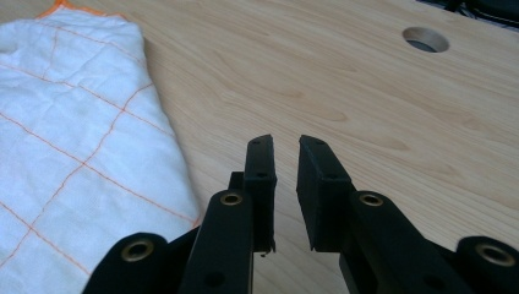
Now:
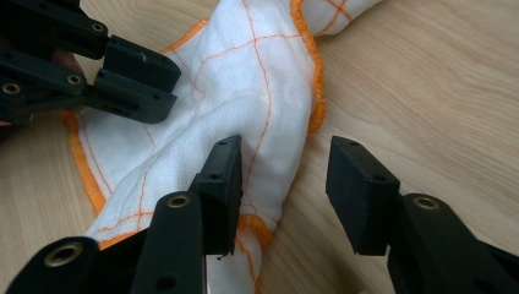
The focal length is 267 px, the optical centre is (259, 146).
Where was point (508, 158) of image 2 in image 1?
[235, 139]
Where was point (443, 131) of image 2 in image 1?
[205, 128]
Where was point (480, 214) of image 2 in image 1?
[216, 170]
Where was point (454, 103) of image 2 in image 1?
[214, 112]
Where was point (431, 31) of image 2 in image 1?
[209, 71]
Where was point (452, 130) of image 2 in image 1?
[210, 127]
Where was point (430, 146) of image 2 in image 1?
[196, 137]
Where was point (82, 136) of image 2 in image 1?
out of view
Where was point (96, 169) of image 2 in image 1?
out of view
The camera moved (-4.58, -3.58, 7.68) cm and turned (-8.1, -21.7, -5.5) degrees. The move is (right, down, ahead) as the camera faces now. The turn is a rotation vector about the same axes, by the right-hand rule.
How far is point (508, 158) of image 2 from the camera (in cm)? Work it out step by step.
In image 1: (235, 139)
Lens distortion: small
With the camera's turn undone = (235, 139) rotated by (8.1, 21.7, 5.5) degrees = (342, 102)
Parallax in x = 342 - 508 = -166 px
Pixels from centre = 342 - 259 = 83 px
Depth = (focal length * move right - pixels from centre * move ahead) / parallax = (267 * (-4.58) - 83 * 7.68) / (-166) = (-1222.86 - 637.44) / (-166) = -1860.3 / (-166) = 11.2 cm
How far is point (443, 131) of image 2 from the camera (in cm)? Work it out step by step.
In image 1: (205, 128)
Lens distortion: small
With the camera's turn undone = (205, 128) rotated by (8.1, 21.7, 5.5) degrees = (311, 89)
Parallax in x = 311 - 443 = -132 px
Pixels from centre = 311 - 259 = 52 px
Depth = (focal length * move right - pixels from centre * move ahead) / parallax = (267 * (-4.58) - 52 * 7.68) / (-132) = (-1222.86 - 399.36) / (-132) = -1622.22 / (-132) = 12.3 cm
